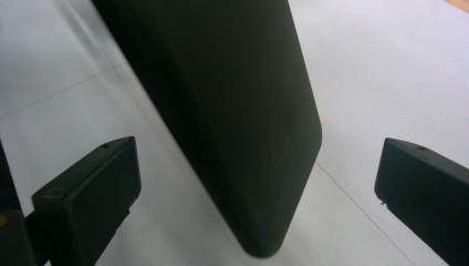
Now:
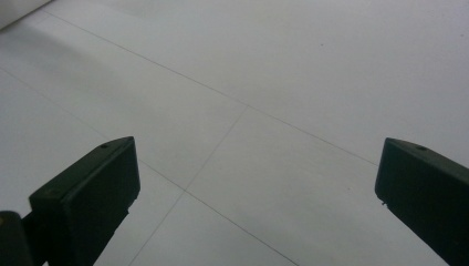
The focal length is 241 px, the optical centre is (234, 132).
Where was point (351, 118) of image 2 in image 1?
out of view
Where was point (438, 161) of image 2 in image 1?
on the gripper
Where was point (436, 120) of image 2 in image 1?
out of view
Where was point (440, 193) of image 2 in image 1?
on the gripper
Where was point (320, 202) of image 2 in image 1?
out of view
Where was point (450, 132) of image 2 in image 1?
out of view
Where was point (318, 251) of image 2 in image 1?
out of view
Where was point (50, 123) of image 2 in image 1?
[175, 203]
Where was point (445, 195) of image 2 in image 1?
on the gripper
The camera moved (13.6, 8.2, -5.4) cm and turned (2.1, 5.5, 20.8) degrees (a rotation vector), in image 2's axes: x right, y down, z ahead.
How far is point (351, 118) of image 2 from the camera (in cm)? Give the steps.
In image 1: out of view, so can't triangulate
Depth ≈ 20.5 cm
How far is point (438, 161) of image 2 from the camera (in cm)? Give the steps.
In image 1: it moves with the camera, so can't triangulate
Depth ≈ 7.2 cm
